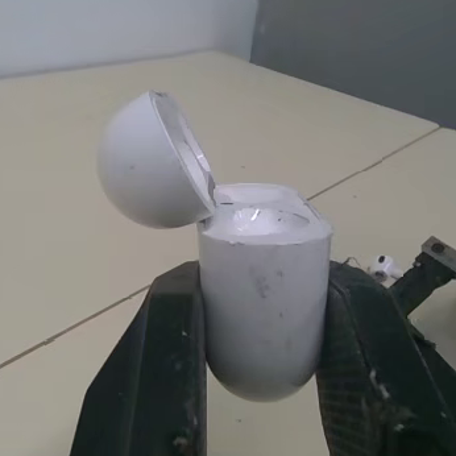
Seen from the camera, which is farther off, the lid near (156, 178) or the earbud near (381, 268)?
The farther one is the earbud.

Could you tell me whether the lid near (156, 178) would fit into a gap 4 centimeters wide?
Yes

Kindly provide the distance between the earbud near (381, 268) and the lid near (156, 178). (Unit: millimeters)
They're about 281 millimeters apart.

